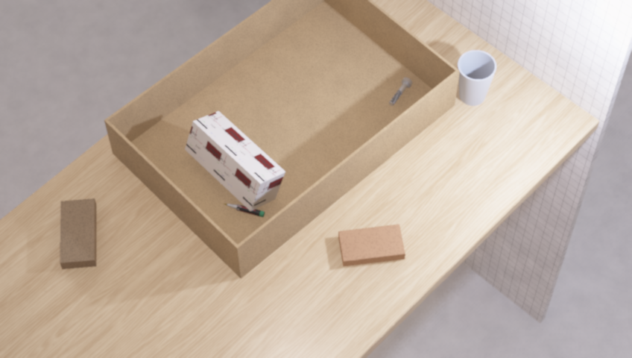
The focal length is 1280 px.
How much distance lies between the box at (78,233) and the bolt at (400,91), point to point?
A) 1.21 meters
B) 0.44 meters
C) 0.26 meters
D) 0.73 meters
D) 0.73 meters
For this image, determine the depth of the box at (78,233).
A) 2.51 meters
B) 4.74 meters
A) 2.51 meters
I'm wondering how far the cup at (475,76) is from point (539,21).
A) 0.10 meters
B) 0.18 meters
B) 0.18 meters
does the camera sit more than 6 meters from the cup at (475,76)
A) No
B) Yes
A) No
